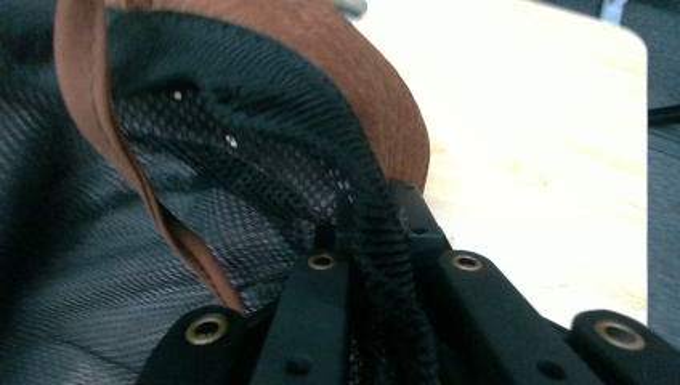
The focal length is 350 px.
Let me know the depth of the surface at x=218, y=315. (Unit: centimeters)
6.2cm
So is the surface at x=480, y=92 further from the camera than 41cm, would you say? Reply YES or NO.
NO
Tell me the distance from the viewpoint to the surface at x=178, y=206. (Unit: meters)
0.157m
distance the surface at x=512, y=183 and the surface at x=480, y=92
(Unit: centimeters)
7.8cm
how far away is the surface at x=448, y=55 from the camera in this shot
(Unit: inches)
10.9in
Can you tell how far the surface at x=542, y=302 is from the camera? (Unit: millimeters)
189mm
